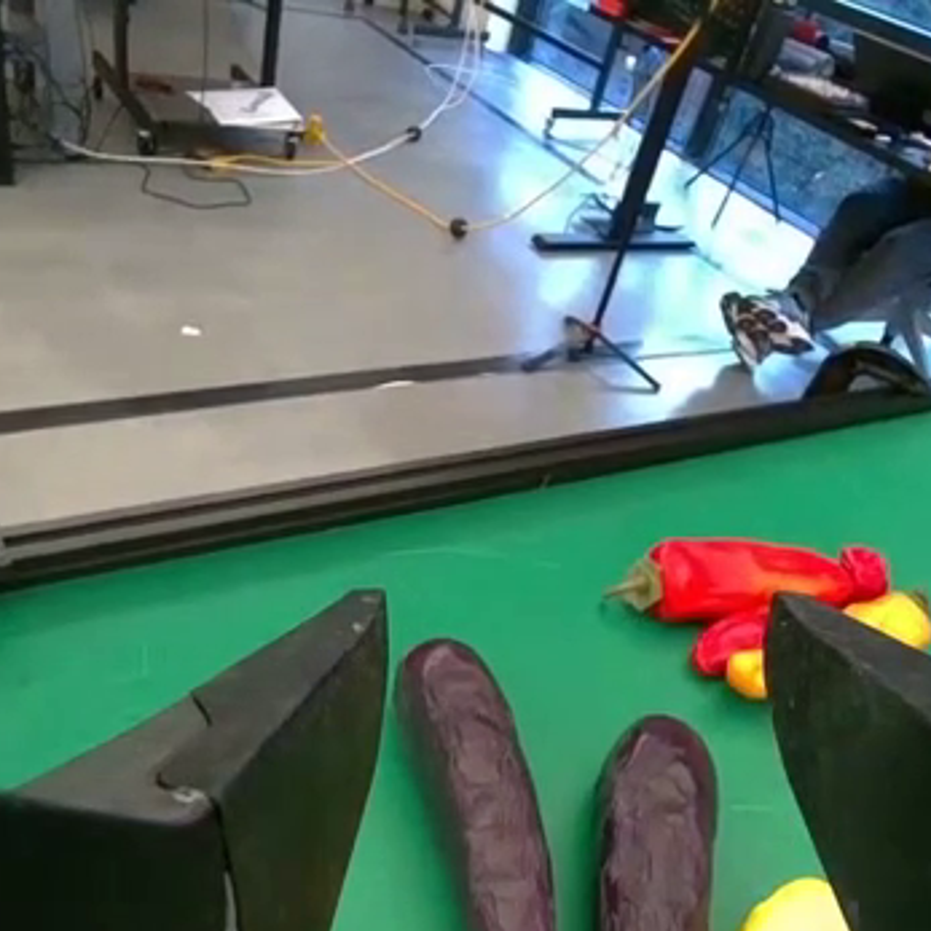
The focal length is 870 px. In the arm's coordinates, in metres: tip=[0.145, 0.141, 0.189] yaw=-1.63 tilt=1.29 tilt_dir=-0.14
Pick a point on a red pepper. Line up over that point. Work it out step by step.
Red pepper: at (701, 578)
Going straight down, the gripper lands: below the image
Offset right in the image ~ 0.137 m
Offset up in the image ~ 0.223 m
Image right, in the arm's axes = (cos(yaw), sin(yaw)) = (cos(-1.63), sin(-1.63)) = (-0.059, -0.998)
Image up, in the arm's axes = (-sin(yaw), cos(yaw)) = (0.998, -0.059)
Move = offset right * image right + offset up * image up = 0.137 * (-0.059, -0.998) + 0.223 * (0.998, -0.059) = (0.214, -0.150) m
Target = tip + move = (0.145, 0.141) + (0.214, -0.150) = (0.359, -0.009) m
Distance to move = sqrt(0.214**2 + (-0.150)**2) = 0.261 m
Lined up already (within 0.02 m)? 0.261 >= 0.02, so no
